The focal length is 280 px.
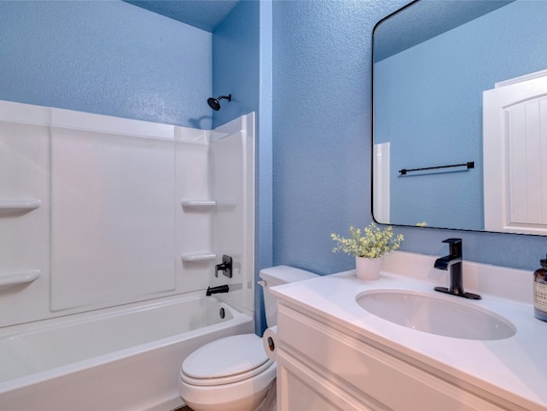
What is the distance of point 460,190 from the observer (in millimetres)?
894

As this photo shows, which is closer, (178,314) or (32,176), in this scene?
(32,176)

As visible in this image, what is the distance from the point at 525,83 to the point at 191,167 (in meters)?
1.88

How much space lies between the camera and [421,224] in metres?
0.98

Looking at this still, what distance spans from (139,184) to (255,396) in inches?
57.3

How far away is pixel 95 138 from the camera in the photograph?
175 centimetres

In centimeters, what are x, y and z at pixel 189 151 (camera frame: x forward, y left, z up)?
(208, 63, 40)

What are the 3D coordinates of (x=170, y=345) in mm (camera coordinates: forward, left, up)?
(1382, 511, -694)

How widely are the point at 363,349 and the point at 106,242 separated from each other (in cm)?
172

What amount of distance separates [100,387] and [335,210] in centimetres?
132

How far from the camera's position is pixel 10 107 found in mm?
1542

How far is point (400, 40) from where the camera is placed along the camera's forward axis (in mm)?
1057

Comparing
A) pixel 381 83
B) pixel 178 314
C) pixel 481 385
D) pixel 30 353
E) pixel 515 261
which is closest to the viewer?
pixel 481 385

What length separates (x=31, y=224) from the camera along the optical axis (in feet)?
5.17

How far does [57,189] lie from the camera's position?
5.37 ft

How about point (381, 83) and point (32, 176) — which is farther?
point (32, 176)

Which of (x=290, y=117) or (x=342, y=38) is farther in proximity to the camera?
(x=290, y=117)

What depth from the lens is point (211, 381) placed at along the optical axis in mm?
1086

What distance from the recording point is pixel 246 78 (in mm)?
1794

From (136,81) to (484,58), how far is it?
1.98m

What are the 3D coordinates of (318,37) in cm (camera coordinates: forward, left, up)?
(140, -23, 86)

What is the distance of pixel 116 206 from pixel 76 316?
2.28 feet

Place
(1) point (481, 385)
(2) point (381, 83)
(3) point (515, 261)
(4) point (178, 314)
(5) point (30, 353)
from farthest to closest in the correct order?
(4) point (178, 314)
(5) point (30, 353)
(2) point (381, 83)
(3) point (515, 261)
(1) point (481, 385)
